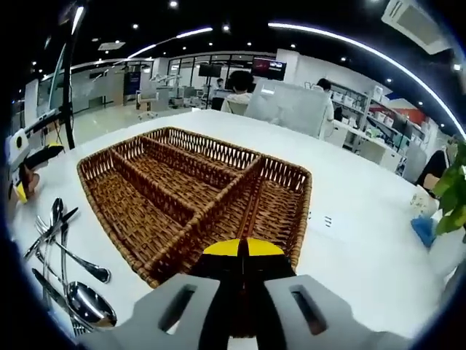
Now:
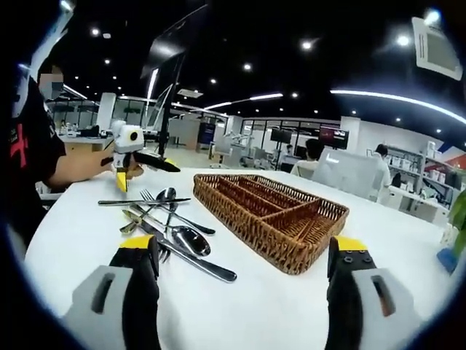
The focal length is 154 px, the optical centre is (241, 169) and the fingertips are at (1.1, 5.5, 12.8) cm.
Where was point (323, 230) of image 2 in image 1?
[275, 216]
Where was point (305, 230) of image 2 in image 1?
[246, 227]
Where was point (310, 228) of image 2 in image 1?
[254, 218]
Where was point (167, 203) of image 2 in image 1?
[59, 227]
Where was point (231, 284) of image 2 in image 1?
out of view
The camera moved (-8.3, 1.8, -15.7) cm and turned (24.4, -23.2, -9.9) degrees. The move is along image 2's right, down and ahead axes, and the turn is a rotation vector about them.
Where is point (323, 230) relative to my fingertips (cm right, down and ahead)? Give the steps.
Same point in image 1: (275, 216)
Lens distortion: too large to triangulate
Depth by eye ~ 28.5 cm
Right of the camera ~ 18.1 cm
Down from the camera ~ 13.6 cm
From the fingertips = (right, down, depth) - fingertips = (18.1, 13.6, 28.5) - (1.1, 5.5, 12.8) = (17.0, 8.1, 15.7) cm
Between the fingers? no
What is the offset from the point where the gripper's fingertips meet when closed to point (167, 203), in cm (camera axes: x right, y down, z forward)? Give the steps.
Same point in image 1: (59, 227)
Lens distortion: large, but it has little effect on this depth
With the camera's turn undone = (59, 227) rotated by (-24.4, 23.2, 9.9) degrees = (135, 257)
Shift in y = 257 - 203 = 54 px
Pixels from centre = 257 - 169 = 88 px
Depth = (focal length * move down - pixels from centre * move ahead) / shift = (154 * 1.8 - 88 * (-15.7)) / 54 = (277.2 - (-1381.6)) / 54 = 1658.8 / 54 = 30.7 cm
Right of the camera ~ -16.4 cm
Down from the camera ~ 7.5 cm
From the fingertips = (right, down, depth) - fingertips = (-16.4, 7.5, 30.7) - (1.1, 5.5, 12.8) = (-17.5, 2.0, 17.9) cm
Between the fingers? no
